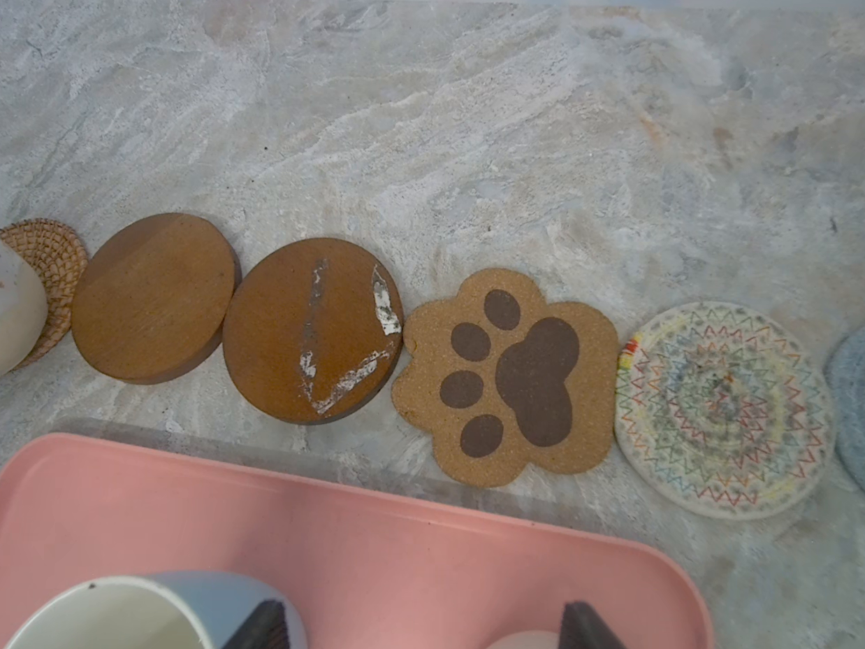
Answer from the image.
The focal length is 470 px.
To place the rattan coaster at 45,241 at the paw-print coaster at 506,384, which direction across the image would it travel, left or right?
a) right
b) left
a
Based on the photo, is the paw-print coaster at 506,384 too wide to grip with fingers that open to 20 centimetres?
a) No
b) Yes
a
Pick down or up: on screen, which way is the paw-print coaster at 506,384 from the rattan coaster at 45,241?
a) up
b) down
b
